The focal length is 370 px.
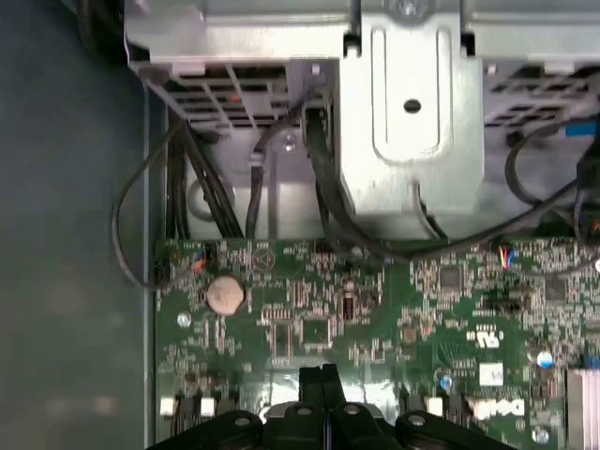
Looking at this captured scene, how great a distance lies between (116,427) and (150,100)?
0.536 ft

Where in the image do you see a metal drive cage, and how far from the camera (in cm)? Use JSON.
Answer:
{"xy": [413, 103], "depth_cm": 12.4}

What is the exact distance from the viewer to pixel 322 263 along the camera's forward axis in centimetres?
20.5

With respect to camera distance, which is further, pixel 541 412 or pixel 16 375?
pixel 541 412

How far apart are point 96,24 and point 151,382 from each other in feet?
0.566

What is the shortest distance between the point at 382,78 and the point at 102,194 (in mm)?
122

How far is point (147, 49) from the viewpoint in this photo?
128mm

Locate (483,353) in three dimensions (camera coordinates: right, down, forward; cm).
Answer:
(10.2, 6.9, 20.3)

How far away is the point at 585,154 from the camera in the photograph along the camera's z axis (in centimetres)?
15.8

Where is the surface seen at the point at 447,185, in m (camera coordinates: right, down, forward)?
(0.050, -0.014, 0.123)

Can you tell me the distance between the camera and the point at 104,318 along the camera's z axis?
0.524ft

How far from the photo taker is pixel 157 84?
0.486ft

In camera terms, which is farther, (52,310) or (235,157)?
(235,157)

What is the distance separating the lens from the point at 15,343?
11.0 centimetres

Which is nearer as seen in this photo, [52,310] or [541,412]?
[52,310]

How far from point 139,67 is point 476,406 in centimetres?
21.3

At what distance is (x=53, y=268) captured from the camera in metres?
0.127

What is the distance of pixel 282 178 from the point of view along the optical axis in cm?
22.1
